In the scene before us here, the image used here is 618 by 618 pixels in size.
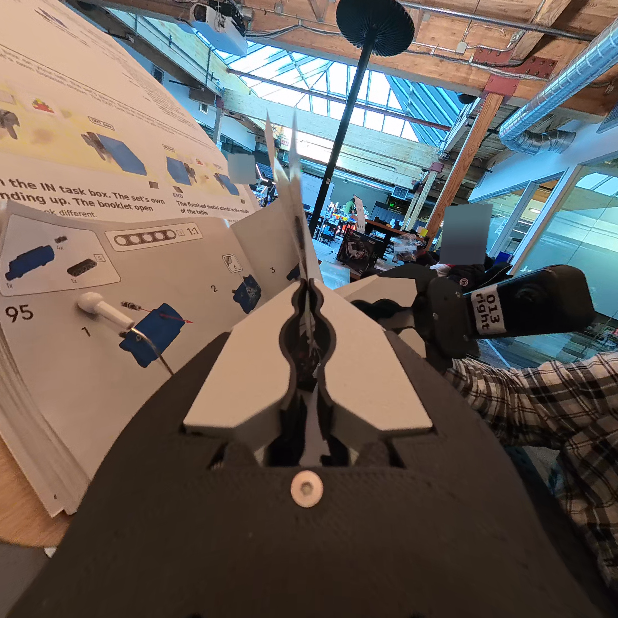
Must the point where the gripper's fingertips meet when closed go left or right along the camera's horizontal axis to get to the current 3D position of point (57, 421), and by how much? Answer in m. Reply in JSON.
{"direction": "left", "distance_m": 0.101}

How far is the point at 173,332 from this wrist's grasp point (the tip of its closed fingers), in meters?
0.089

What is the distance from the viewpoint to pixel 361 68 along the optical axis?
1.372 m

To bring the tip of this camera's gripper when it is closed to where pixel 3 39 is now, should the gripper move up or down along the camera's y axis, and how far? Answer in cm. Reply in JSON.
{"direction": "up", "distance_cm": 13.9}

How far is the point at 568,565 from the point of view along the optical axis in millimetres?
310

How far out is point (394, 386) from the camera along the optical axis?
2.93 inches

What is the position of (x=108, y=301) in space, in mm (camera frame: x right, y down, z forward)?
(-106, -4, 137)

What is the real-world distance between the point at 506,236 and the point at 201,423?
5.839m

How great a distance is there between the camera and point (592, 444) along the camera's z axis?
337mm

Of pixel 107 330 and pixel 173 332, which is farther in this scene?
pixel 173 332

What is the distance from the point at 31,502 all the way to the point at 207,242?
0.165 meters

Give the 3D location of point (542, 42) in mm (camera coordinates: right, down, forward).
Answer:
(2674, -3049, 2965)

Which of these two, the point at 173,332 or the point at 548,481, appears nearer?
the point at 173,332

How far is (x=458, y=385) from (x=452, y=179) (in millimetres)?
4214

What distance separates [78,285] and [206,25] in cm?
498.8

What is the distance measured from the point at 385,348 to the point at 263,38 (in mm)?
5432

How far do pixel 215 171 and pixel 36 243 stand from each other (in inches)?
8.61

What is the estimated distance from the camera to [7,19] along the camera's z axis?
16.3cm

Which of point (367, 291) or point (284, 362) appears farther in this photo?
point (367, 291)

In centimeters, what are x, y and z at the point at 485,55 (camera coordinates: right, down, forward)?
(216.4, -311.1, 317.8)

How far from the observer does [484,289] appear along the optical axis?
0.224m

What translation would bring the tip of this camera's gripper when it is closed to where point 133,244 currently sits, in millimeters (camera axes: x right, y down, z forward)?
(-109, -25, 9)

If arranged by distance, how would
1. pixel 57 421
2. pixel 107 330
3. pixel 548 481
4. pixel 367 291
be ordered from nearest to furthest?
1. pixel 57 421
2. pixel 107 330
3. pixel 367 291
4. pixel 548 481

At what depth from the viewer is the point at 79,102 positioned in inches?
6.81

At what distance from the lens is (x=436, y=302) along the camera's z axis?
223mm

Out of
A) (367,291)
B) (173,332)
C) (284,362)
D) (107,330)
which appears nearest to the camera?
(284,362)

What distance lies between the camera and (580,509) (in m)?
0.348
